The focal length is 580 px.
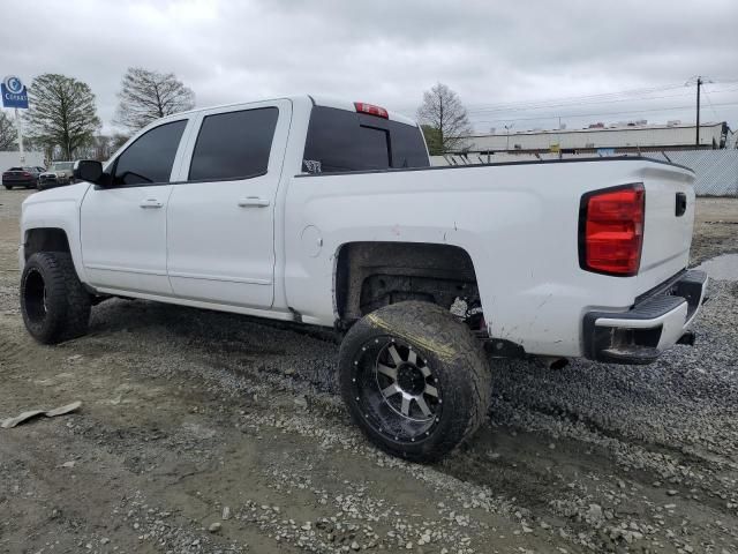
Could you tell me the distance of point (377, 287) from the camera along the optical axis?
3.52 metres

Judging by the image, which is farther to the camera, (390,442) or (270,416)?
(270,416)

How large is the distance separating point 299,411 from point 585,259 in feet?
6.61

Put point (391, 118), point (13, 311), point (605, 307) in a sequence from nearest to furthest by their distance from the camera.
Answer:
point (605, 307), point (391, 118), point (13, 311)

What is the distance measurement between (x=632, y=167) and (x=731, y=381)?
233cm

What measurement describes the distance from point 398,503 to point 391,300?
1.22 m

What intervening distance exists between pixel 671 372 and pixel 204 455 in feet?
10.6

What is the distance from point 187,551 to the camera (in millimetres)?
2361

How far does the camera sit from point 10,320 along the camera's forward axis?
6.11 meters

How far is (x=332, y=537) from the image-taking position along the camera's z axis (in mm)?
2441

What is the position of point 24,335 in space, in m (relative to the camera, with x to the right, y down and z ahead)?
(-3.26, 0.55, 5.54)

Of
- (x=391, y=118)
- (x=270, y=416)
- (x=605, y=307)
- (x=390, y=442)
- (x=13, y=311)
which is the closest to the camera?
(x=605, y=307)

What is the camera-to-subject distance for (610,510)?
259 centimetres

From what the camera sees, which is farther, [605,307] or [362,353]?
[362,353]

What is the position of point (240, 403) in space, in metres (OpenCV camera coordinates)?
(-0.84, 0.83, 3.82)

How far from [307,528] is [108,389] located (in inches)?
88.7

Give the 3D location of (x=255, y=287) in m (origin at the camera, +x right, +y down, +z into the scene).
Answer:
(-0.72, 0.07, 3.71)

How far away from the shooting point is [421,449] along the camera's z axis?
9.54ft

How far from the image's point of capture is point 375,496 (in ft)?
8.96

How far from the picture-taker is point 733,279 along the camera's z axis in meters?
7.31

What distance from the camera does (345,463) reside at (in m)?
3.03

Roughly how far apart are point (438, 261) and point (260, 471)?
4.70 feet
